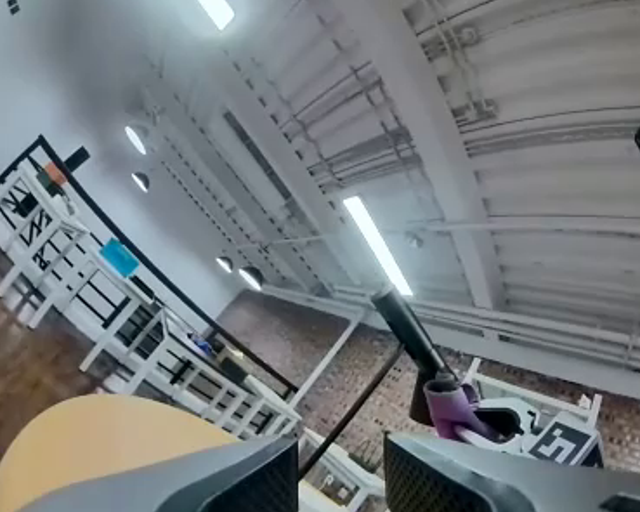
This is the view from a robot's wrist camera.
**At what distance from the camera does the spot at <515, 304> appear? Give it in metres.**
2.336

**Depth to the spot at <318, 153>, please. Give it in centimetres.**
288.0

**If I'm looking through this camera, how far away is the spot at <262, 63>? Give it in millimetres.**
2410

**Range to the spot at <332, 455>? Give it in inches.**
64.1

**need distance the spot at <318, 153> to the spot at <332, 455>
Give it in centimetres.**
291.4

